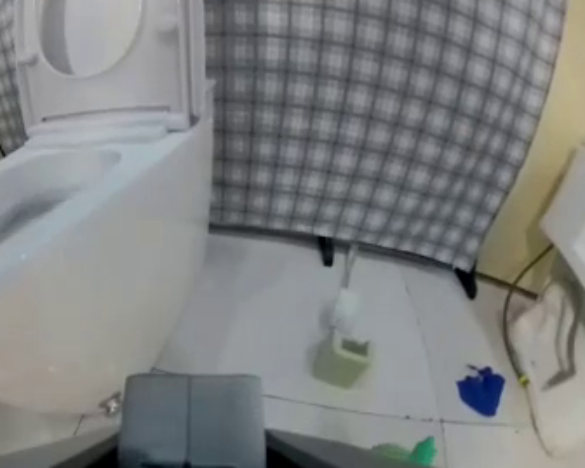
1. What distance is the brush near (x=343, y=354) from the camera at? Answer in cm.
The brush near (x=343, y=354) sits about 49.7 centimeters away.
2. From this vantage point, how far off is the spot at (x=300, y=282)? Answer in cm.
Estimated at 77.2 centimeters.
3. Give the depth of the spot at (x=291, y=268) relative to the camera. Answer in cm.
It's roughly 81.4 centimeters from the lens.
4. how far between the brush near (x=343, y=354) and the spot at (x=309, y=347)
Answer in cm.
Around 12.4 centimeters, point to point.
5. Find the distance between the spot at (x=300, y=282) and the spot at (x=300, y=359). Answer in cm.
It's about 24.9 centimeters.
